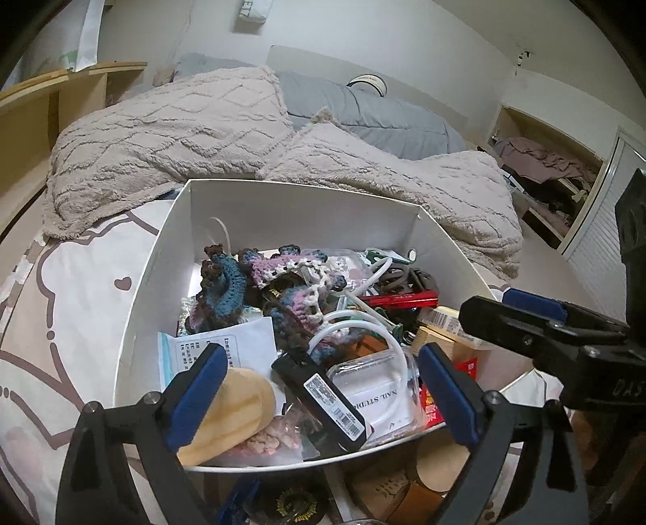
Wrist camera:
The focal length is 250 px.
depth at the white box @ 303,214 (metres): 0.29
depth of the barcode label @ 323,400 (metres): 0.14
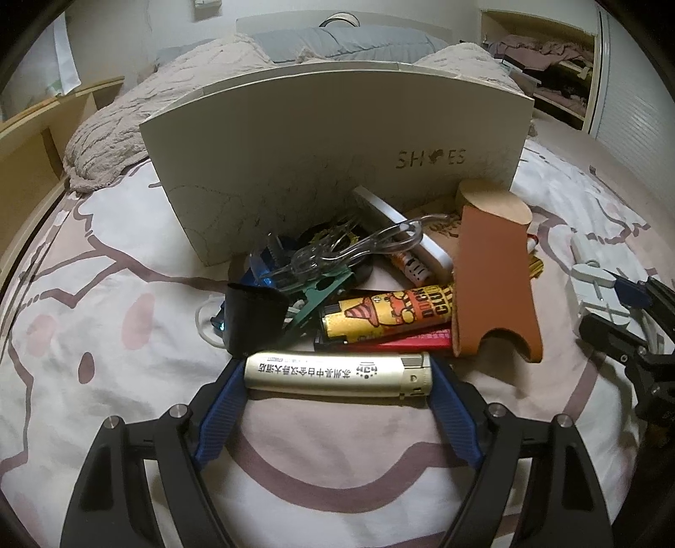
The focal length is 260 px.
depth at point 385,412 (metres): 0.10
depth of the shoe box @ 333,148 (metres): 0.14
